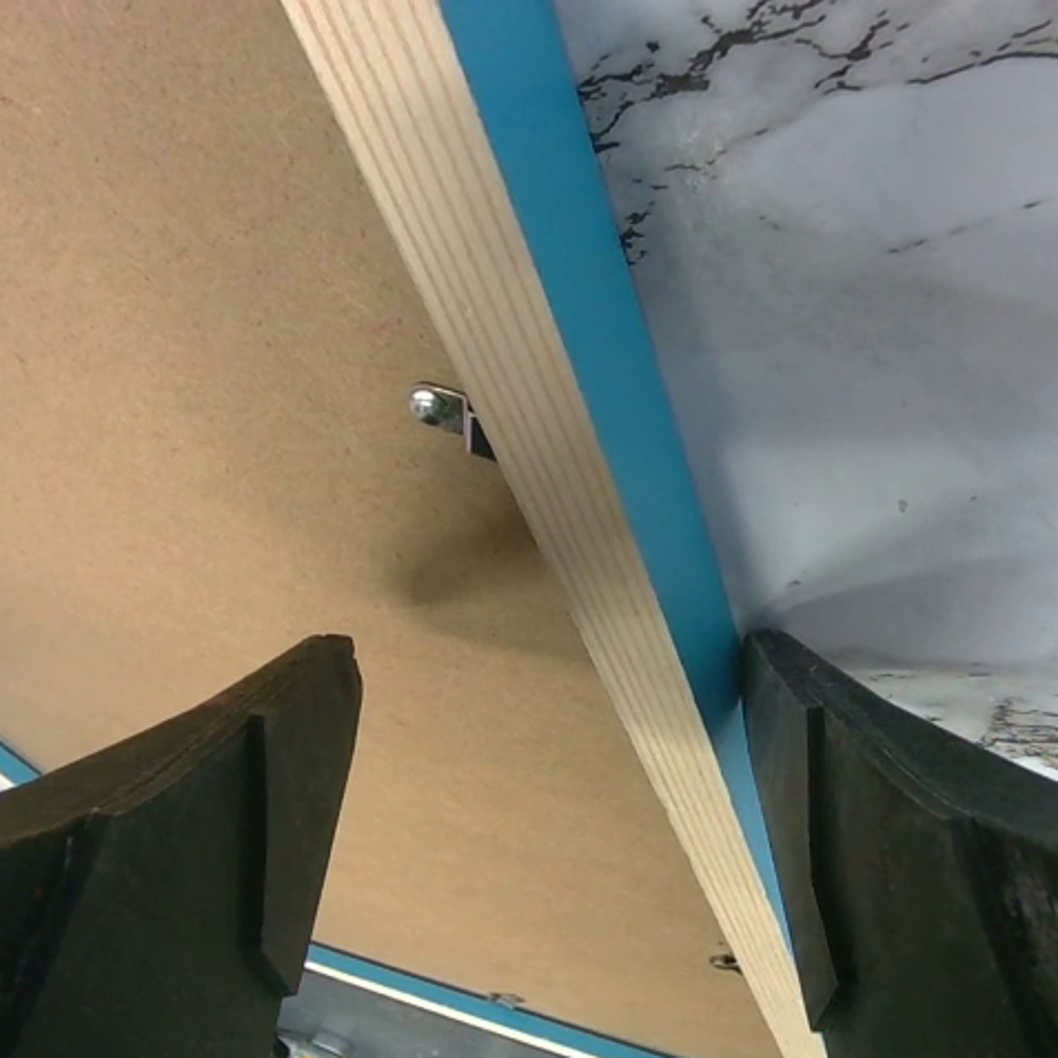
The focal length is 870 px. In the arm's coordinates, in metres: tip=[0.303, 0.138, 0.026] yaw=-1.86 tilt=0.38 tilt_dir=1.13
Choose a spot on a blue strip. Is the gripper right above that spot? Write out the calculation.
Blue strip: at (506, 38)
Going straight down, the gripper lands at: (568, 615)
Offset right in the picture ~ -0.003 m
Offset up in the picture ~ 0.094 m
Picture right, in the arm's axes = (cos(yaw), sin(yaw)) = (cos(-1.86), sin(-1.86)) = (-0.285, -0.958)
Picture up, in the arm's axes = (-sin(yaw), cos(yaw)) = (0.958, -0.285)
Move = offset right * picture right + offset up * picture up = -0.003 * (-0.285, -0.958) + 0.094 * (0.958, -0.285) = (0.091, -0.024) m
New position = tip + move = (0.303, 0.138) + (0.091, -0.024) = (0.394, 0.114) m
Length of the move = sqrt(0.091**2 + (-0.024)**2) = 0.094 m
Lined up (within 0.02 m)? 0.094 >= 0.02, so no
